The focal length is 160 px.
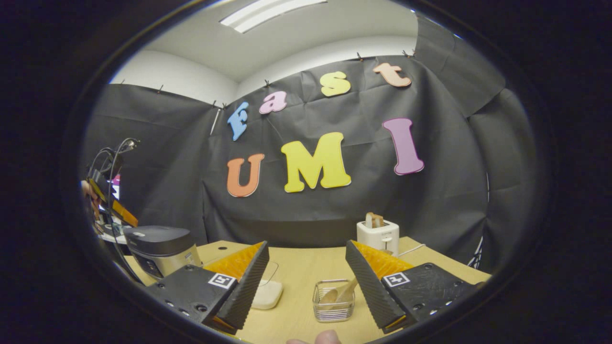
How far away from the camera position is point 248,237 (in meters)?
0.89

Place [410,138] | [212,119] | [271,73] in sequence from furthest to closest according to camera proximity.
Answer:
[271,73], [212,119], [410,138]

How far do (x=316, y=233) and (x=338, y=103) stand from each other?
0.79m

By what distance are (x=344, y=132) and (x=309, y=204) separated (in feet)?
1.45

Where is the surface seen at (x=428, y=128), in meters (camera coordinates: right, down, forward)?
(0.604, -0.321, 0.539)

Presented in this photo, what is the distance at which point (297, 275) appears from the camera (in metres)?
0.46

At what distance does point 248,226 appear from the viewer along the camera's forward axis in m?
0.89

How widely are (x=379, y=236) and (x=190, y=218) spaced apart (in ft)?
3.80

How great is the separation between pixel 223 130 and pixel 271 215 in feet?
2.98

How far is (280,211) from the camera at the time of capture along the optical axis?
81.7cm

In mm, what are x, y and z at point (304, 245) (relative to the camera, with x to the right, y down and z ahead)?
(1, 347, 765)

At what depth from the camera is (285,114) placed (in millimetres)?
878

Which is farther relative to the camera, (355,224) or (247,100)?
(247,100)

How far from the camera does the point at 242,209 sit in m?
0.91

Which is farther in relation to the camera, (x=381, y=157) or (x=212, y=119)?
(x=212, y=119)

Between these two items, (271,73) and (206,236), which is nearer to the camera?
(206,236)

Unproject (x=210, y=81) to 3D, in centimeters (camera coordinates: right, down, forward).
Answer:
(-121.4, -152.7, 130.4)

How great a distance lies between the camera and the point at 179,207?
2.702 feet

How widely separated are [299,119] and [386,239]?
80.6cm

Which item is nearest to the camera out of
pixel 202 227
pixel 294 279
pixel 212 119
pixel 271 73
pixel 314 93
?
pixel 294 279

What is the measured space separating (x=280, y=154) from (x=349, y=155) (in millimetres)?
377

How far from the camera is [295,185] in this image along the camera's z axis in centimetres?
80.5

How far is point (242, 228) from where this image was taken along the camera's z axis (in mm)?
909
